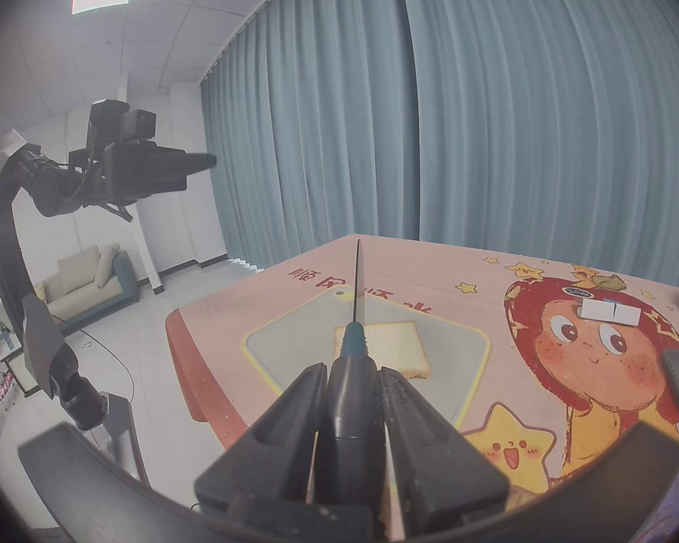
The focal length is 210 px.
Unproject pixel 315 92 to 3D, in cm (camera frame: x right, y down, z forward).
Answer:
(-17.8, -116.9, 108.6)

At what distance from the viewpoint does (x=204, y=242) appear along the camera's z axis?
2.939 meters

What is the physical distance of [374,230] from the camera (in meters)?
1.226

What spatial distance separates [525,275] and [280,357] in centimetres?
44.5

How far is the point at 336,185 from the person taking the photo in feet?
4.401

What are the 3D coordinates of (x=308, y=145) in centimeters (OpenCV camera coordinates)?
(-22.8, -88.9, 132.5)

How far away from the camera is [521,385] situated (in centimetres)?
14.2

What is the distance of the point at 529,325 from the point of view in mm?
207

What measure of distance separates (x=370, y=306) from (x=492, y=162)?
37.21 inches

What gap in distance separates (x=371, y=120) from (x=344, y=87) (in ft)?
0.998

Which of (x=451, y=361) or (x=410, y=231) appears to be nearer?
(x=451, y=361)

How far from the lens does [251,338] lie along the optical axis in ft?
0.867

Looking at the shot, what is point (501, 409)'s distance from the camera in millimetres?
129

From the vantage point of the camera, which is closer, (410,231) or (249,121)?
(410,231)

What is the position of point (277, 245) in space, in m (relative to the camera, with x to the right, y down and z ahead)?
(-0.623, -0.259, 2.048)

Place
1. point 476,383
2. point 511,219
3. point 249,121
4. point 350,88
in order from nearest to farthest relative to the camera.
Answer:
point 476,383, point 511,219, point 350,88, point 249,121

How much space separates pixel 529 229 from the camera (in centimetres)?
70.1

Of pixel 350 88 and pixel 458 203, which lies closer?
pixel 458 203

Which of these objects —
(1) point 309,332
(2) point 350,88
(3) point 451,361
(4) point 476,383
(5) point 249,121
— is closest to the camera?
(4) point 476,383

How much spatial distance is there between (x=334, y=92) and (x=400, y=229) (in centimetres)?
96.0

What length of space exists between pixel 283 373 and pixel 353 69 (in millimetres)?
1448

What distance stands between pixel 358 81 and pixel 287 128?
0.694 meters

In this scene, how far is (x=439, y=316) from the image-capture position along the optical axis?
263 mm
